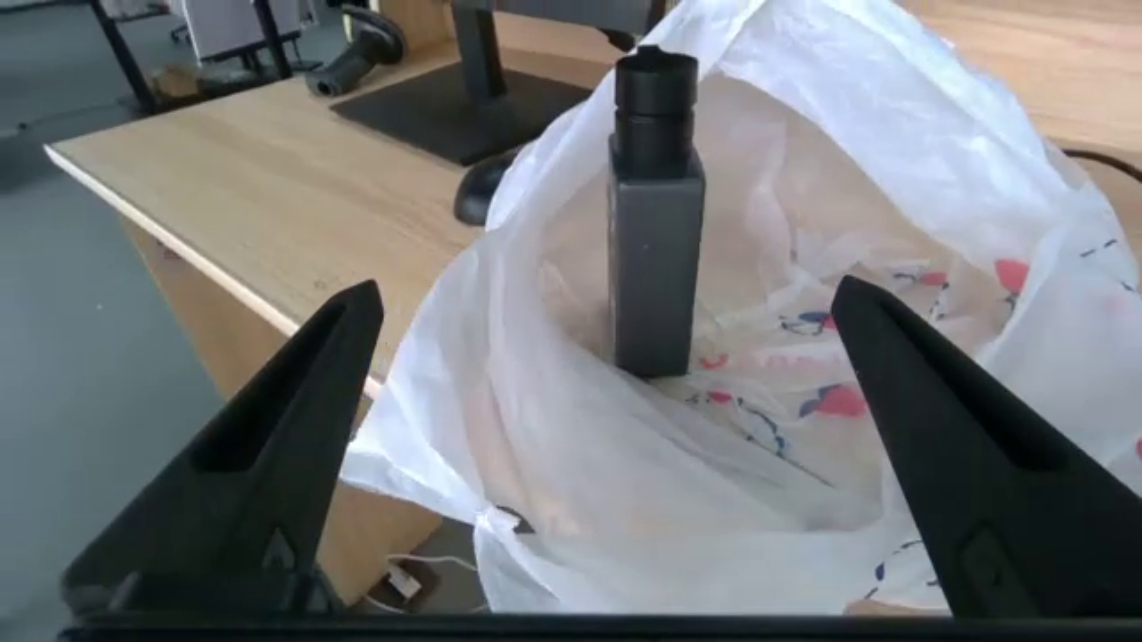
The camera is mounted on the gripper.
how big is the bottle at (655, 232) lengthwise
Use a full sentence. Measured end to end, the bottle at (655, 232) is approximately 14.1 cm.
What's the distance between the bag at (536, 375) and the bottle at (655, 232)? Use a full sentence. Measured point to point, the bag at (536, 375) and the bottle at (655, 232) are 7.3 cm apart.
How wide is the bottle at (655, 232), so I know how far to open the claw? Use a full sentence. To grasp the bottle at (655, 232), the gripper must open about 3.6 cm.
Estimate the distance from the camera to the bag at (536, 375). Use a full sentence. The distance from the camera to the bag at (536, 375) comes out to 22.6 cm.
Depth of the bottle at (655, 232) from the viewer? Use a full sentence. The bottle at (655, 232) lies at roughly 23.0 cm from the camera.
